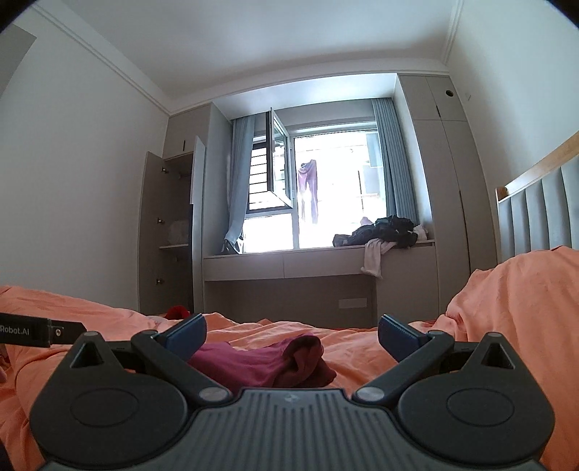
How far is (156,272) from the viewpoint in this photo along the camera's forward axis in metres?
2.218

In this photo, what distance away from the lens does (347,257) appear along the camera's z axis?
1.912 m

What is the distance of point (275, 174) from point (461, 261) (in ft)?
5.519

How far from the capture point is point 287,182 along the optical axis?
2.672 m

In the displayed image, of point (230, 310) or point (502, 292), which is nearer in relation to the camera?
point (502, 292)

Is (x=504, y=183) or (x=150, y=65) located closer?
(x=504, y=183)

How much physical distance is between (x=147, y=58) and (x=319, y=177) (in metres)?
2.234

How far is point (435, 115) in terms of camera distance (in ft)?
6.027

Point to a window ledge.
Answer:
(290,259)

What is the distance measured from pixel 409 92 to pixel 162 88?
7.924 ft

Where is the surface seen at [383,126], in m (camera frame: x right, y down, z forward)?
(0.884, -1.252, 2.367)

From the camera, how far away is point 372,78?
6.751ft

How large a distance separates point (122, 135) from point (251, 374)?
2377 millimetres

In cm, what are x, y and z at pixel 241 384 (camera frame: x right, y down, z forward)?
(-5.6, 14.2, 26.1)

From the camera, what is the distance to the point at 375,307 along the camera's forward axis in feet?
6.546

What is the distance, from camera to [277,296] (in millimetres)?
2465

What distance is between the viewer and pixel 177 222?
7.867ft
